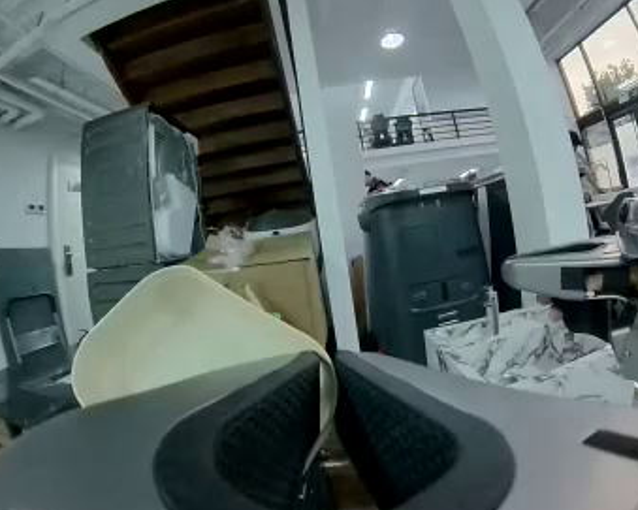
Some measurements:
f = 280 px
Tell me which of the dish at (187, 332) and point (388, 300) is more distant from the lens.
Point (388, 300)

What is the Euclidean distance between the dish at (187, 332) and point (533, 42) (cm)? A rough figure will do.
152 centimetres

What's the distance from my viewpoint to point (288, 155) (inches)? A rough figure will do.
99 inches

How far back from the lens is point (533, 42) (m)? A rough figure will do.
0.83 metres

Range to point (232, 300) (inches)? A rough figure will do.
5 inches

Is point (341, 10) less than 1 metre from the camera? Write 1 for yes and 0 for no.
0

